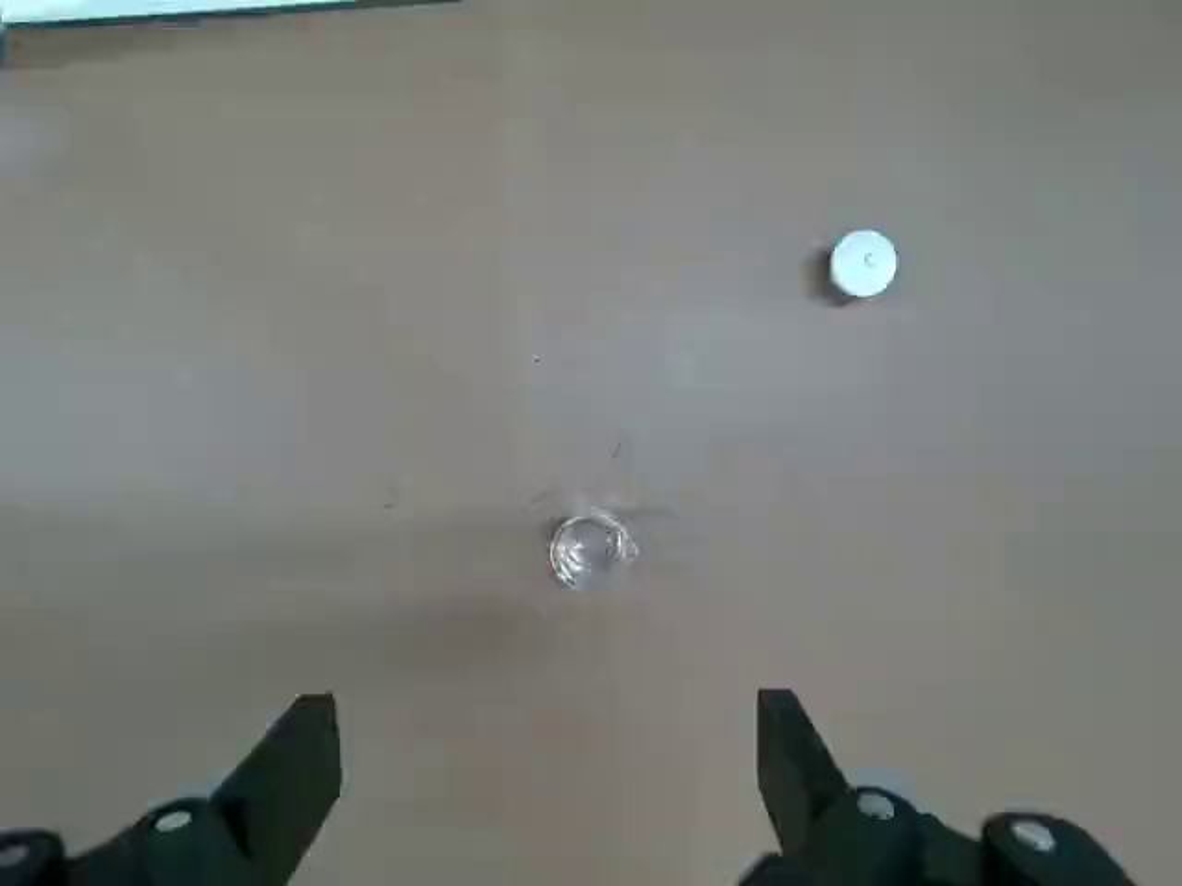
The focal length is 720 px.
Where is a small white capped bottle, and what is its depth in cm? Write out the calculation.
Location: (861, 261)
Edges: (828, 263), (898, 263)
Span in pixels = 898 - 828 = 70 px
True span ~ 5.4 cm
Distance from the camera = focal length * true span / span in pixels = 720 * 5.4 / 70 = 55.5 cm
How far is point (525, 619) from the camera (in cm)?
60.7
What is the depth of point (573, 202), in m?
0.597
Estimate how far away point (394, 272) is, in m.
0.600
